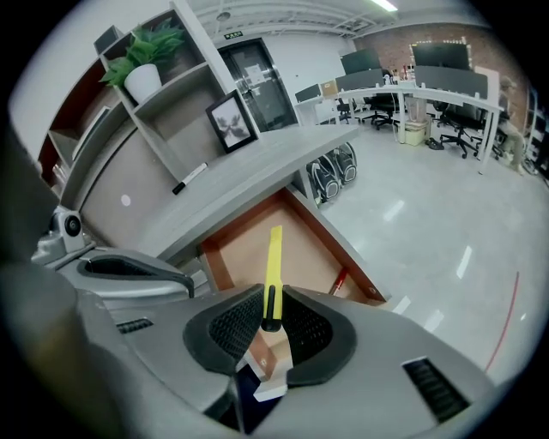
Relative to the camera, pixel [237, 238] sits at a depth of 25.2 cm.
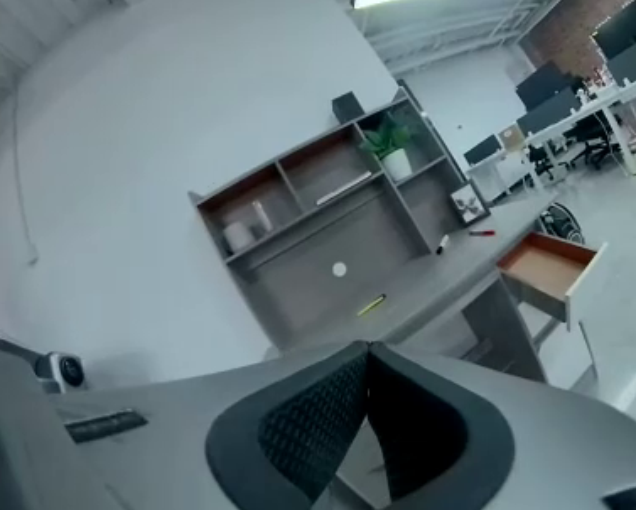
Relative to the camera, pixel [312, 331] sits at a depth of 84.2 cm.
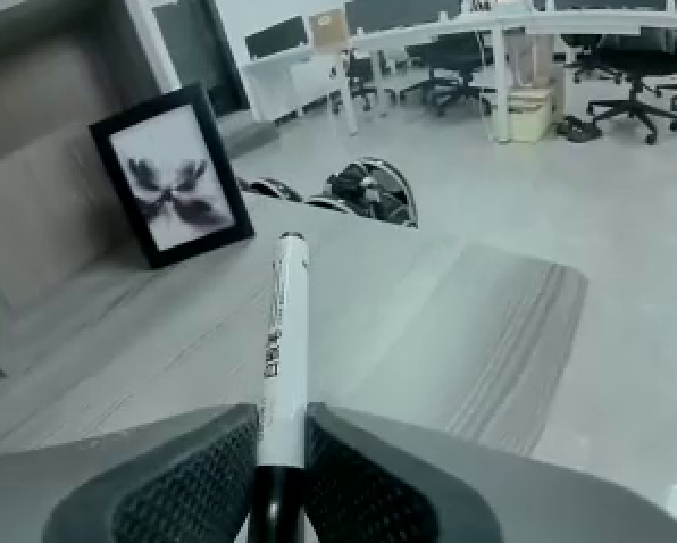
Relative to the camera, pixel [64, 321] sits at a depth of 27.0 cm.
